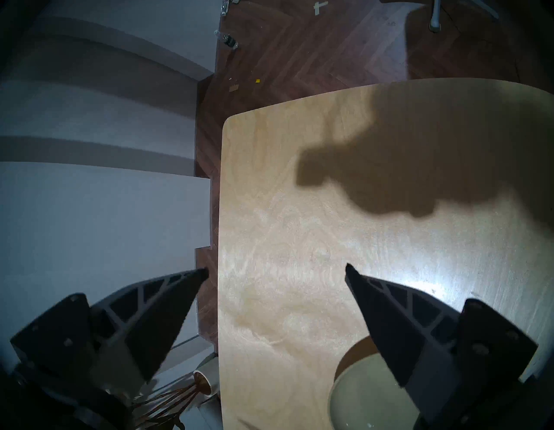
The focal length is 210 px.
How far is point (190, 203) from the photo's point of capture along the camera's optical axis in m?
1.376

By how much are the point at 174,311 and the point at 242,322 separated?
26.9cm

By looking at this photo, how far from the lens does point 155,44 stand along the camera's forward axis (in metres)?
1.076

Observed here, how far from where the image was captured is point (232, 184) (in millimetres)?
321

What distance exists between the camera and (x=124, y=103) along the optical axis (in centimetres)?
113.9

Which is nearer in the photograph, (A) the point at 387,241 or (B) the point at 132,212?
(A) the point at 387,241

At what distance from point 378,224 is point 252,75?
1.379 metres

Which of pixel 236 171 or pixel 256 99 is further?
pixel 256 99

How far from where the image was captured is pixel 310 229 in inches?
9.90

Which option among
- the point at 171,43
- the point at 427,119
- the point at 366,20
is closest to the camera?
the point at 427,119

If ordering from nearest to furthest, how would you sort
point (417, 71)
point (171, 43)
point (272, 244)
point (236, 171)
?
point (272, 244) → point (236, 171) → point (417, 71) → point (171, 43)

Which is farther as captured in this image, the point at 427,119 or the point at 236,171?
the point at 236,171

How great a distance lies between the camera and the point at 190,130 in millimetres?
1549

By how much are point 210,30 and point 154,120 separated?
82.6 cm

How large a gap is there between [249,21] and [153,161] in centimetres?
117.1

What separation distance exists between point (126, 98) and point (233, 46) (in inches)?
31.07

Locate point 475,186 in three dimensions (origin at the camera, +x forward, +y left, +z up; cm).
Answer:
(15.7, -17.8, 2.6)

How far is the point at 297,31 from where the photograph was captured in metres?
1.049

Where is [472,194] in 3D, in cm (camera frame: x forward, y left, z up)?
(15.9, -17.6, 1.9)

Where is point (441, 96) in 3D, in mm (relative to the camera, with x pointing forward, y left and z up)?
(167, -158, 112)

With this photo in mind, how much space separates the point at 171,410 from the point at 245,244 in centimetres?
160.6

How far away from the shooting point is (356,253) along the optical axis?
22.3 cm

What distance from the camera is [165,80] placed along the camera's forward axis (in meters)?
1.338
